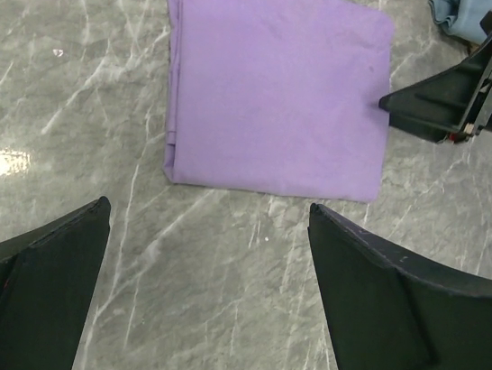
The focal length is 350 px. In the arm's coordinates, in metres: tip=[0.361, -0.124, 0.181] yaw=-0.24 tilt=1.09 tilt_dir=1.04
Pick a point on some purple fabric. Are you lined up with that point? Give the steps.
Purple fabric: at (280, 70)
Spot straight below the gripper: (117, 210)
Error right in the image ≈ 0.150 m
Error up in the image ≈ 0.145 m
Image right, in the arm's axes = (cos(yaw), sin(yaw)) = (cos(-0.24), sin(-0.24)) = (0.971, -0.238)
Image up, in the arm's axes = (-sin(yaw), cos(yaw)) = (0.238, 0.971)
Move = error right × image right + error up × image up = 0.150 × (0.971, -0.238) + 0.145 × (0.238, 0.971) = (0.180, 0.105) m
Goal = tip + move = (0.361, -0.124) + (0.180, 0.105) = (0.541, -0.019) m
Distance to move = √(0.180² + 0.105²) = 0.208 m
Lined up (within 0.02 m)? 0.208 ≥ 0.02, so no
